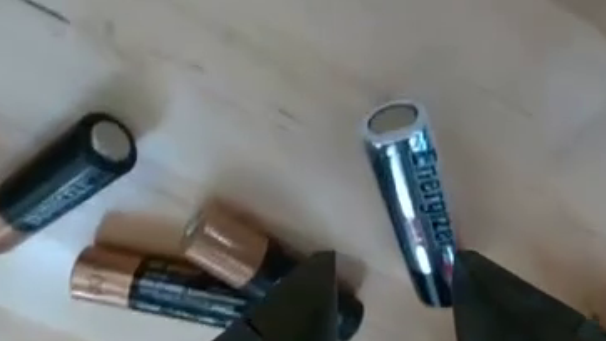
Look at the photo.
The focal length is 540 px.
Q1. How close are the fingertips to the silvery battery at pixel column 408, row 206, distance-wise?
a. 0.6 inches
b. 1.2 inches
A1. a

